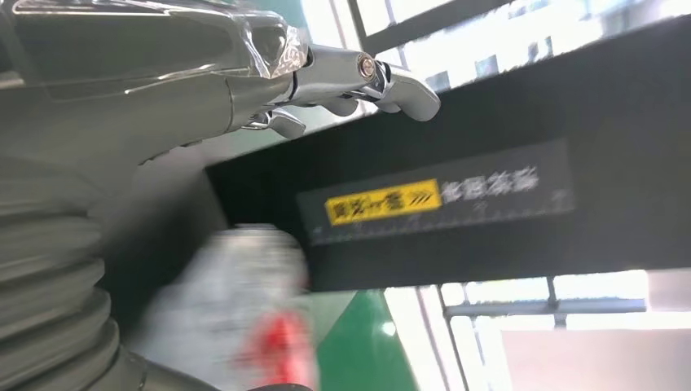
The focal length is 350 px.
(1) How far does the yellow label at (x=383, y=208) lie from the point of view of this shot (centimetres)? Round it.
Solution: 24
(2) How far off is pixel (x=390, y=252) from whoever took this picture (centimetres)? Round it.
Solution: 24
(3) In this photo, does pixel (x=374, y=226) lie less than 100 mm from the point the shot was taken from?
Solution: no
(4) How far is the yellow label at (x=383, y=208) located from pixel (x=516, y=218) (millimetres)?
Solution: 81
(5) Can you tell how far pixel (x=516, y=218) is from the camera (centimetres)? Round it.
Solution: 20
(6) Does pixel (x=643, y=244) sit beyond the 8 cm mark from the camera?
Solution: yes
